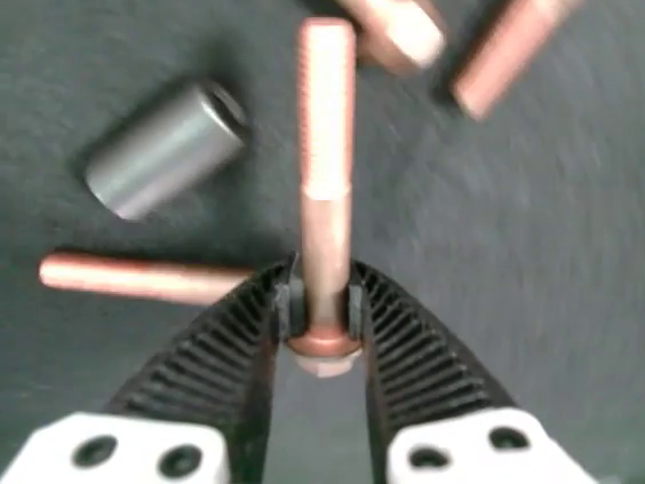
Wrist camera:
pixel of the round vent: No round vent in this image.
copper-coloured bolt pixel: (326, 164)
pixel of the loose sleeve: (166, 150)
